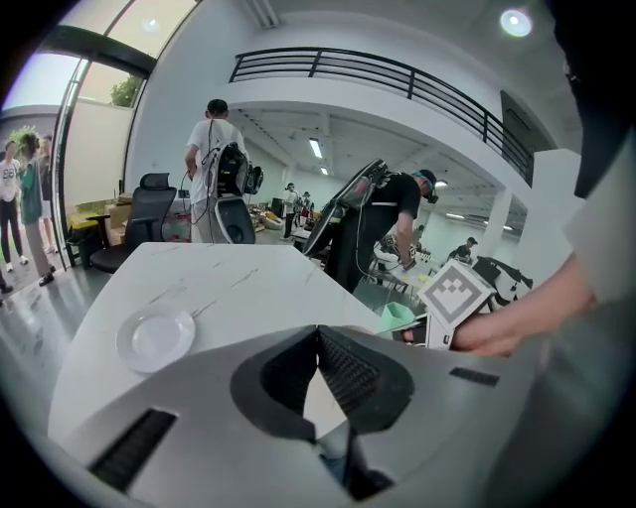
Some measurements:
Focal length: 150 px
Can you tell how far the spot at pixel (221, 345) is from the camera? Answer in mm. Format: JSON
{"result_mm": 212}
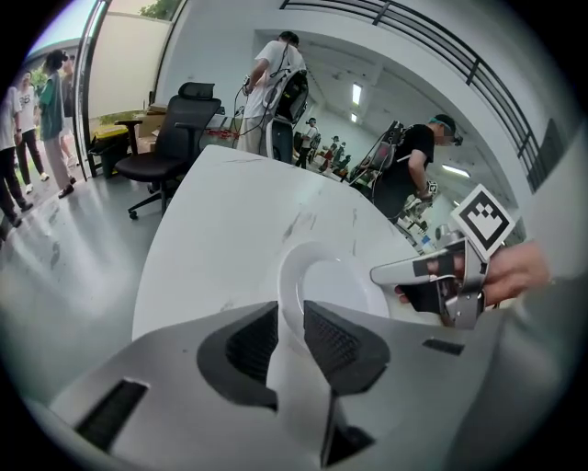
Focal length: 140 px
Can you tell how far the spot at pixel (370, 257) is from the camera? Answer in mm. Format: JSON
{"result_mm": 256}
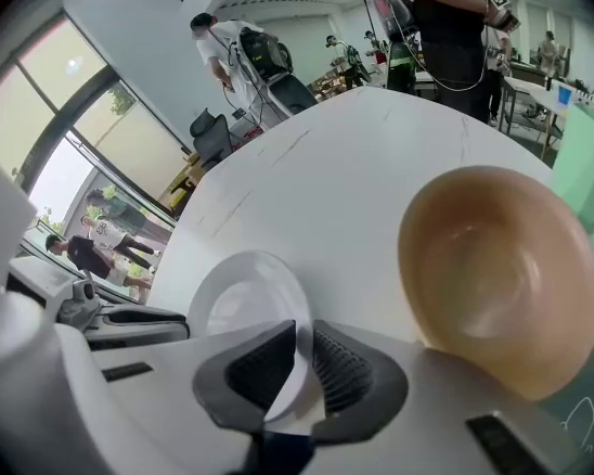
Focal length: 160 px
Can you tell how far the spot at pixel (307, 252) is from the camera? Answer in mm. Format: JSON
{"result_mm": 159}
